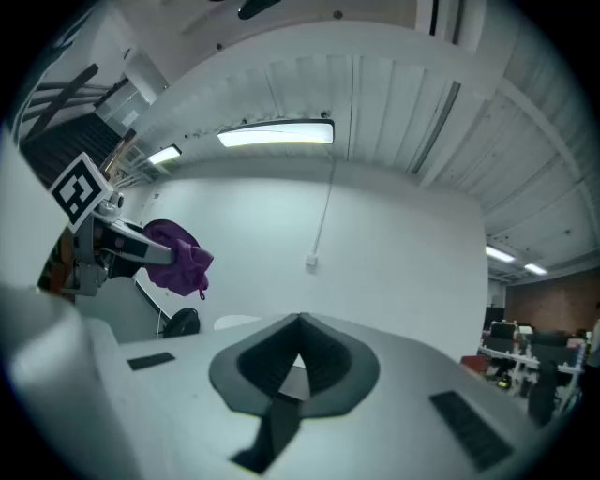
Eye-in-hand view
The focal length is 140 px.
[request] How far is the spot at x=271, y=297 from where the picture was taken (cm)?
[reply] 116.7 centimetres
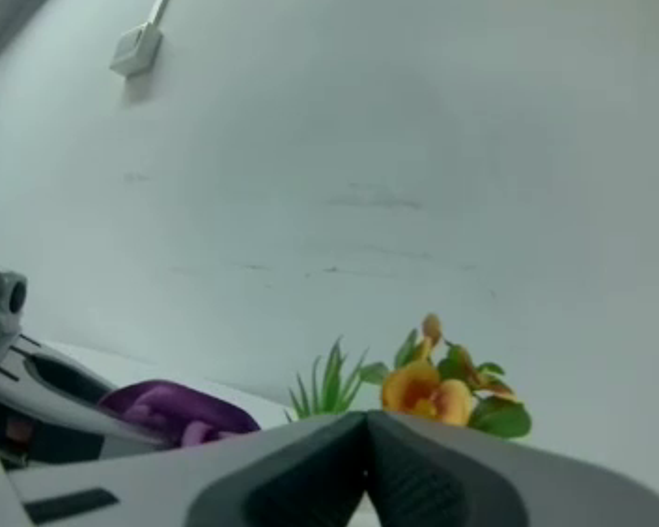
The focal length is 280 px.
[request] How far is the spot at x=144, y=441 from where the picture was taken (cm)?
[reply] 11.6 centimetres
